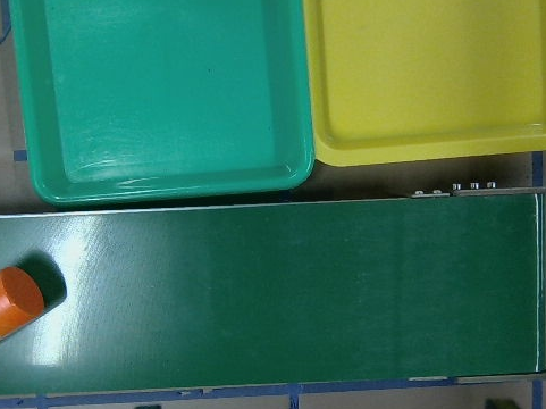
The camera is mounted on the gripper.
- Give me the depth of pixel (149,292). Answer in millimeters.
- 440 mm
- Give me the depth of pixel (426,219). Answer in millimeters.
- 429 mm
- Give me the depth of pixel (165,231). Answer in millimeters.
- 436 mm
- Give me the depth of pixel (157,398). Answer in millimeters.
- 508 mm
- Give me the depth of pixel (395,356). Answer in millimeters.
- 437 mm
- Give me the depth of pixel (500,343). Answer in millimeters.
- 435 mm
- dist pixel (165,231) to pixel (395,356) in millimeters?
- 220 mm
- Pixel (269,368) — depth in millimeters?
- 440 mm
